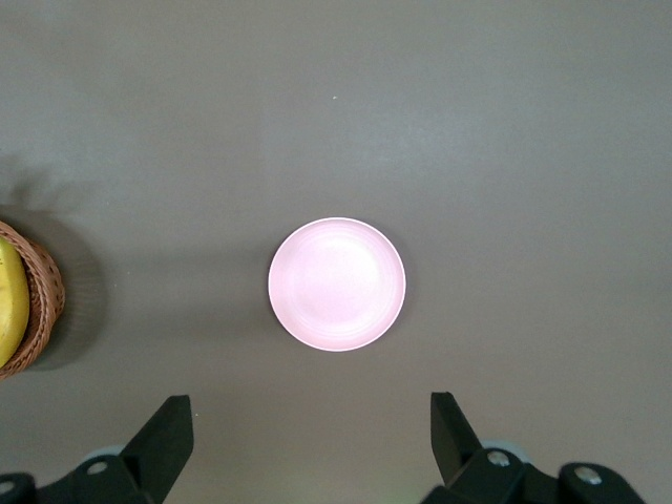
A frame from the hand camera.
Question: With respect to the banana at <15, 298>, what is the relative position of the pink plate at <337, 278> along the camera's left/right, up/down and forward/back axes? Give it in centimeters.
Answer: Right 44.7 centimetres, up 2.6 centimetres, forward 4.0 centimetres.

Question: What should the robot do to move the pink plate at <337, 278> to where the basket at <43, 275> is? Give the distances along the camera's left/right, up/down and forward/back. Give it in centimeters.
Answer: Left 39.1 centimetres, up 0.8 centimetres, back 6.3 centimetres.

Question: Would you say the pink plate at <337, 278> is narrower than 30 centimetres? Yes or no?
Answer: Yes.

